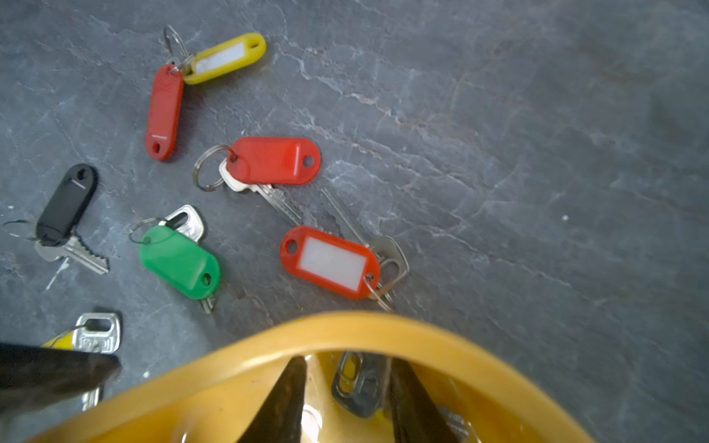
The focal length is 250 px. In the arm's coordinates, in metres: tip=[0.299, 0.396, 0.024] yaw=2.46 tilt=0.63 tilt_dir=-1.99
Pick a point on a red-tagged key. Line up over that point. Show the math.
Red-tagged key: pixel (323, 259)
Going straight down, the gripper lands at: (352, 352)
Gap right in the image ≈ -0.014 m
Gap up in the image ≈ 0.036 m
Image right, in the arm's axes = (cos(yaw), sin(yaw)) = (cos(2.46), sin(2.46)) = (-0.777, 0.630)
Image up, in the arm's axes = (-sin(yaw), cos(yaw)) = (-0.630, -0.777)
Move = gap right * image right + gap up * image up = -0.014 * (-0.777, 0.630) + 0.036 * (-0.630, -0.777) = (-0.012, -0.037) m
New position = tip + move = (0.299, 0.396) + (-0.012, -0.037) = (0.287, 0.359) m
Distance to move = sqrt((-0.012)^2 + (-0.037)^2) = 0.039 m
Lined up already (within 0.02 m)? 0.039 >= 0.02, so no
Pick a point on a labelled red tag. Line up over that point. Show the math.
Labelled red tag: pixel (168, 83)
Going straight down, the gripper lands at: (352, 352)
Gap right in the image ≈ -0.100 m
Gap up in the image ≈ 0.122 m
Image right, in the arm's axes = (cos(yaw), sin(yaw)) = (cos(2.46), sin(2.46)) = (-0.777, 0.630)
Image up, in the arm's axes = (-sin(yaw), cos(yaw)) = (-0.630, -0.777)
Move = gap right * image right + gap up * image up = -0.100 * (-0.777, 0.630) + 0.122 * (-0.630, -0.777) = (0.001, -0.158) m
New position = tip + move = (0.299, 0.396) + (0.001, -0.158) = (0.300, 0.238) m
Distance to move = sqrt(0.001^2 + (-0.158)^2) = 0.158 m
Lined up already (within 0.02 m)? 0.158 >= 0.02, so no
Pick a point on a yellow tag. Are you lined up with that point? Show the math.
Yellow tag: pixel (237, 52)
Going straight down, the gripper lands at: (352, 352)
Gap right in the image ≈ -0.062 m
Gap up in the image ≈ 0.137 m
Image right, in the arm's axes = (cos(yaw), sin(yaw)) = (cos(2.46), sin(2.46)) = (-0.777, 0.630)
Image up, in the arm's axes = (-sin(yaw), cos(yaw)) = (-0.630, -0.777)
Move = gap right * image right + gap up * image up = -0.062 * (-0.777, 0.630) + 0.137 * (-0.630, -0.777) = (-0.038, -0.146) m
New position = tip + move = (0.299, 0.396) + (-0.038, -0.146) = (0.261, 0.250) m
Distance to move = sqrt((-0.038)^2 + (-0.146)^2) = 0.151 m
Lined up (within 0.02 m)? 0.151 >= 0.02, so no
